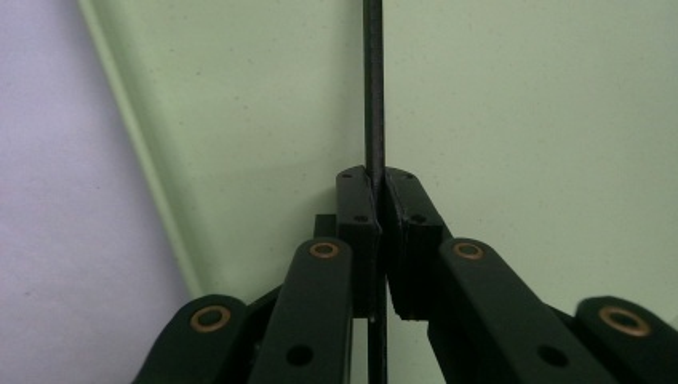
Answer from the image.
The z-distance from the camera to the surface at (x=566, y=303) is 132 millimeters.
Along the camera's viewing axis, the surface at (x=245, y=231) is 93 millimeters out.
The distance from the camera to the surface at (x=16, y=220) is 84 millimeters.
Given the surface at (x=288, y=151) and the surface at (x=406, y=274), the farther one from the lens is the surface at (x=288, y=151).
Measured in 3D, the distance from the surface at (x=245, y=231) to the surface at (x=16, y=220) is 54 millimeters.
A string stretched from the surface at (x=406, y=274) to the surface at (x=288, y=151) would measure 49 millimeters.
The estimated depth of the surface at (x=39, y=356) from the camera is 82 millimeters.
